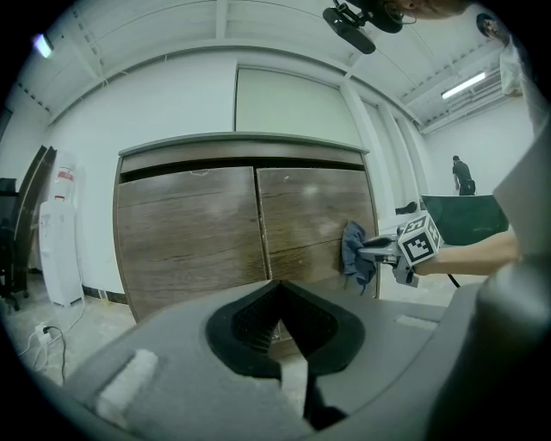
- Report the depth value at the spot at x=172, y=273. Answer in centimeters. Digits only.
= 22.8
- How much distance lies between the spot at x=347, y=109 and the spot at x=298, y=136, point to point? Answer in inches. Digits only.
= 74.8
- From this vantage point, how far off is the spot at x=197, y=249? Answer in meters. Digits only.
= 0.249
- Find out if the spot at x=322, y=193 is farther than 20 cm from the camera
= yes
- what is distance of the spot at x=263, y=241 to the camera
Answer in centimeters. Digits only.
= 28.7
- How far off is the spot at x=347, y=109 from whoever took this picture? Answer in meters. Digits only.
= 1.348
